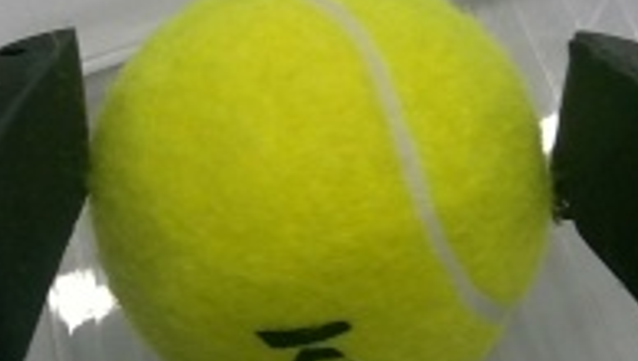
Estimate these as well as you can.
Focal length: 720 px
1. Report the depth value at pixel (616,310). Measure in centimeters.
It's roughly 13.1cm from the lens.
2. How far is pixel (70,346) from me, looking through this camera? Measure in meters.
Maybe 0.131m.
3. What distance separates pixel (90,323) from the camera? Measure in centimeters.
I'd estimate 13.2cm.
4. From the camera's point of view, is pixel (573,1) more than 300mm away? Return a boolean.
False
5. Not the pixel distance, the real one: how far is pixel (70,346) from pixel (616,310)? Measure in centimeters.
Close to 9.9cm.
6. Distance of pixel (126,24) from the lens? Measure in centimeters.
The depth is 15.5cm.
